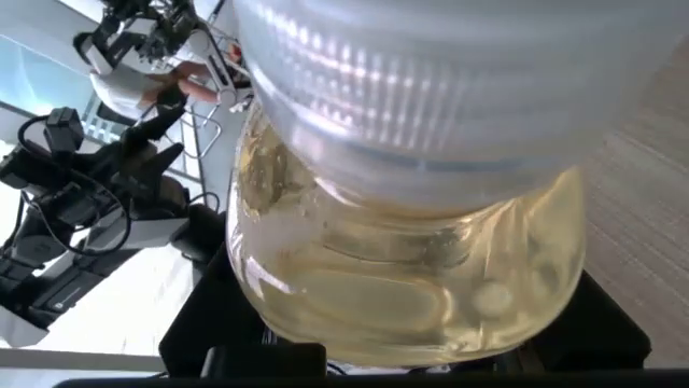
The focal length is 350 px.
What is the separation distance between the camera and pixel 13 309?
0.489 metres

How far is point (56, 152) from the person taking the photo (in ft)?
1.366

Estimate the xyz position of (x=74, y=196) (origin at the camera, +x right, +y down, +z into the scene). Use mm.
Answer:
(-341, 4, 438)

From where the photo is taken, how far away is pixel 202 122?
3417mm

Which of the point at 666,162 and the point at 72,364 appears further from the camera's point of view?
the point at 72,364

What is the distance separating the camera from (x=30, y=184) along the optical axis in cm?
41.3

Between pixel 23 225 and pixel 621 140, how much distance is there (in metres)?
0.661

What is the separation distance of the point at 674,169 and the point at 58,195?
24.62 inches

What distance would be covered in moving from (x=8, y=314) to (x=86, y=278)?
0.355 feet

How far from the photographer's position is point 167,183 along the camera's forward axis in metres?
0.499

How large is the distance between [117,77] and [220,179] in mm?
1041

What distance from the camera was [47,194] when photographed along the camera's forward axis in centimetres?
42.9

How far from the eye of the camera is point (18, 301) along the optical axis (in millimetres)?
488

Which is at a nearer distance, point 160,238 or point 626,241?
point 626,241

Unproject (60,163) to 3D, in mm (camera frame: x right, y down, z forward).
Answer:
(-346, -37, 422)

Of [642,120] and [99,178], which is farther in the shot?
[99,178]

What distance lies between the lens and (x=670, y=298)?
226 millimetres
